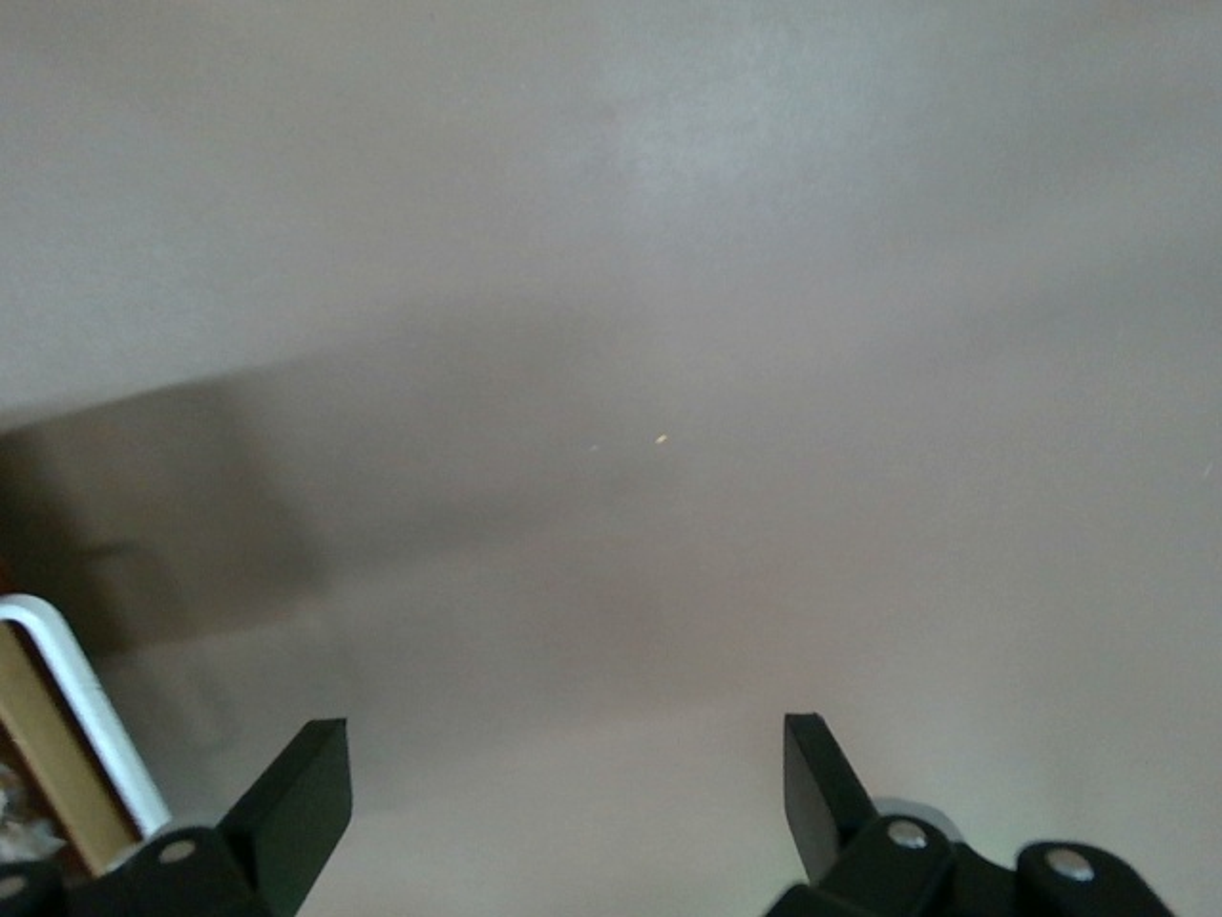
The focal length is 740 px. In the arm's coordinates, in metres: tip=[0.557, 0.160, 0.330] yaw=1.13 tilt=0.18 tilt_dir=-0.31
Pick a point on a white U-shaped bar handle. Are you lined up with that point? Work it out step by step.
White U-shaped bar handle: at (31, 612)
Spot straight below the gripper: (581, 406)
Gap right in the picture ≈ -0.264 m
Gap up in the picture ≈ -0.064 m
Picture right, in the arm's axes = (cos(yaw), sin(yaw)) = (cos(1.13), sin(1.13)) = (0.427, 0.904)
Picture up, in the arm's axes = (-sin(yaw), cos(yaw)) = (-0.904, 0.427)
Move = gap right * picture right + gap up * picture up = -0.264 * (0.427, 0.904) + (-0.064) * (-0.904, 0.427) = (-0.055, -0.266) m
New position = tip + move = (0.557, 0.160) + (-0.055, -0.266) = (0.502, -0.106) m
Distance to move = sqrt((-0.055)^2 + (-0.266)^2) = 0.272 m
Lined up (within 0.02 m)? 0.272 >= 0.02, so no
